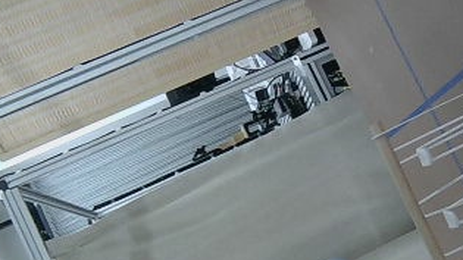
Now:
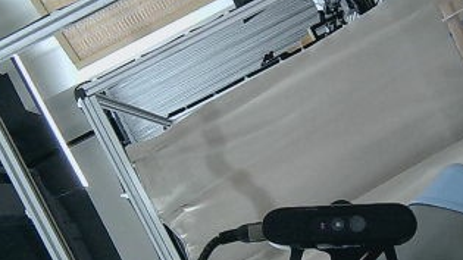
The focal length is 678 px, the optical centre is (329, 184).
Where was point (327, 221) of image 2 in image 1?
moved
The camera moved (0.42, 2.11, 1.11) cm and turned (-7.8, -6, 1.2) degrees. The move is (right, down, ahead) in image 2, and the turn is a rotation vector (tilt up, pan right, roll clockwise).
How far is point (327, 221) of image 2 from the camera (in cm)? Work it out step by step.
Match in image 1: it moved, so can't triangulate
Estimated depth ≈ 38.7 cm
